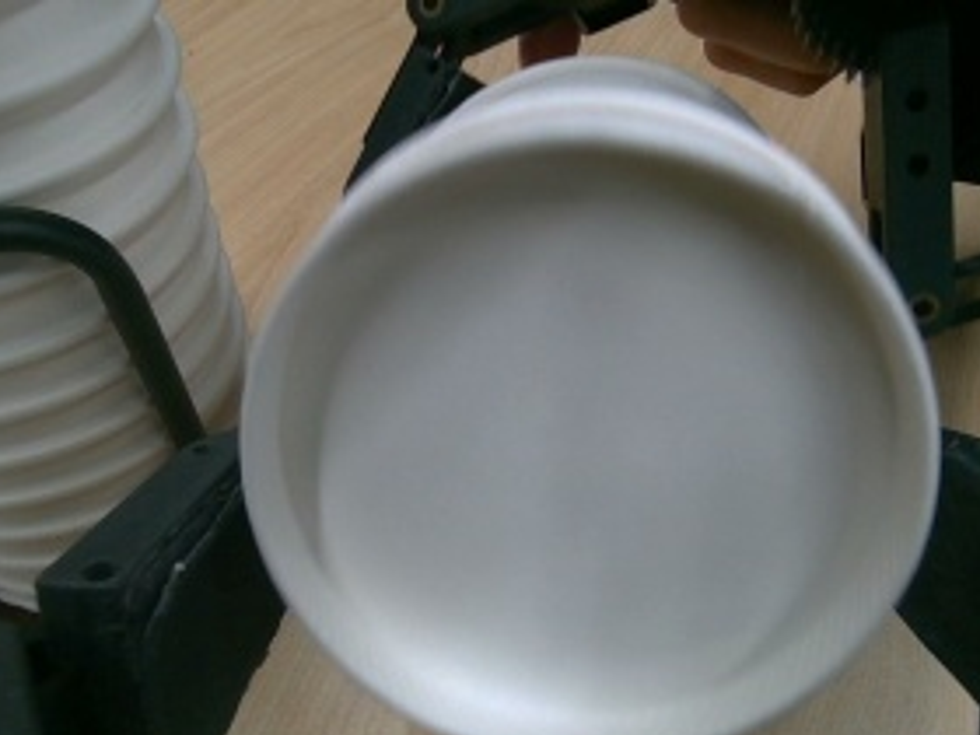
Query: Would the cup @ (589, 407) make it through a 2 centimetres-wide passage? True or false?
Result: False
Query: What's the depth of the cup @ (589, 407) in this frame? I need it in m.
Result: Roughly 0.061 metres from the viewpoint.
